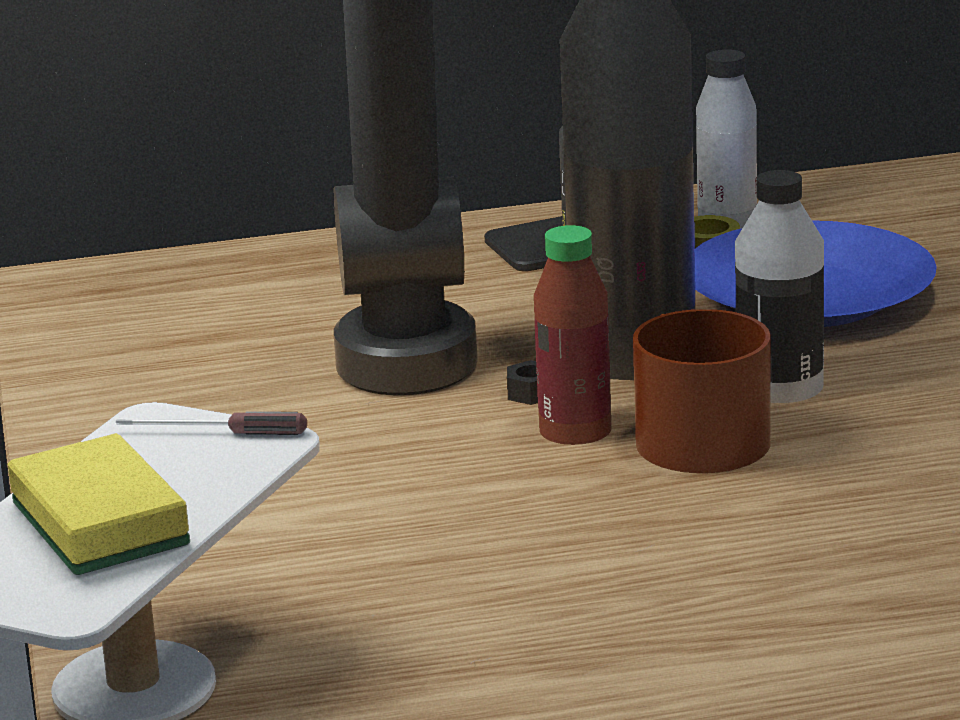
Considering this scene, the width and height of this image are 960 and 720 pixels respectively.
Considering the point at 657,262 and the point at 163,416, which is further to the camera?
the point at 657,262

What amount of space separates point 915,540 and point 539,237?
1.794 ft

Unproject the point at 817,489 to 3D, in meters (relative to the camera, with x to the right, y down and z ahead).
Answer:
(0.213, 0.082, 1.732)

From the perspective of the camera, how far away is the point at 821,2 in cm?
245.8

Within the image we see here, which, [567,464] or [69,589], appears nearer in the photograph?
[69,589]

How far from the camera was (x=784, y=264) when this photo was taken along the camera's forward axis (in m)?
1.808

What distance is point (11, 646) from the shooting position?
3.228m

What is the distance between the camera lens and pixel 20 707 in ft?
10.174

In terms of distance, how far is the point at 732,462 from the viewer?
1760 mm

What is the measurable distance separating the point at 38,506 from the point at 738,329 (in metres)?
0.536

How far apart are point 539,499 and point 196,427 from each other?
0.255 m

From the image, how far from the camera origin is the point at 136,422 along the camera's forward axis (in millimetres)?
1584

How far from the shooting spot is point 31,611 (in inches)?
55.14

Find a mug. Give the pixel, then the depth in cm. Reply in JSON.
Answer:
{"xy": [702, 397], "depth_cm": 173.8}

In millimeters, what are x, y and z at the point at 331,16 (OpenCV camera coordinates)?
(-128, -297, 2369)

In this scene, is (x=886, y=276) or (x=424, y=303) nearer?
(x=424, y=303)

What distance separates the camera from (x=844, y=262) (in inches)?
80.79

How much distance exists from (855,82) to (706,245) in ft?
1.660
